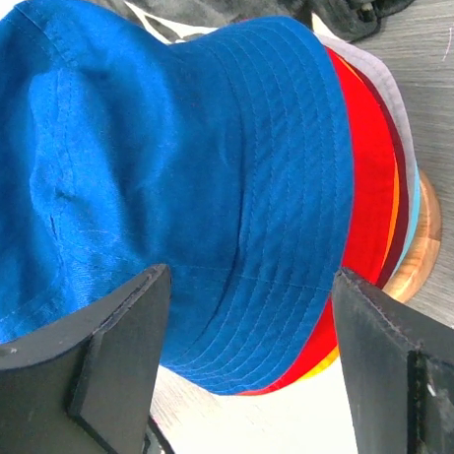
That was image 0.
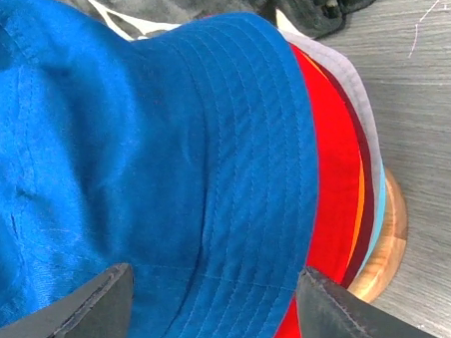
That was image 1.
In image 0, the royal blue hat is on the left.
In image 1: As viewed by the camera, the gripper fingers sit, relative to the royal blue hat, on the right.
